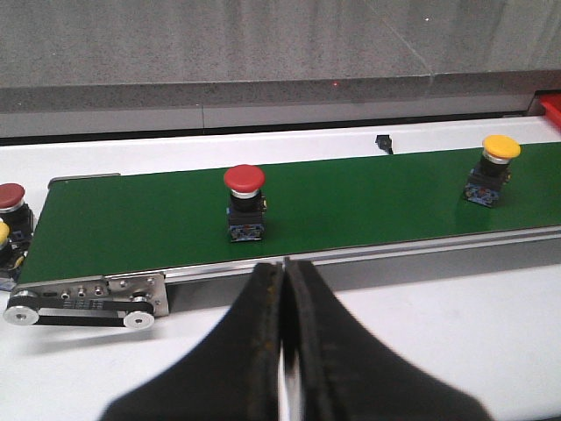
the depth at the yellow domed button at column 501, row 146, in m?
0.452m

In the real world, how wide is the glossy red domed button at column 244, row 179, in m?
0.038m

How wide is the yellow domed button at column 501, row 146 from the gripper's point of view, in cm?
3.7cm

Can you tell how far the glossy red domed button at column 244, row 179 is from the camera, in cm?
40.3cm

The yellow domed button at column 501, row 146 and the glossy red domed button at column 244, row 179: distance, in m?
0.272m

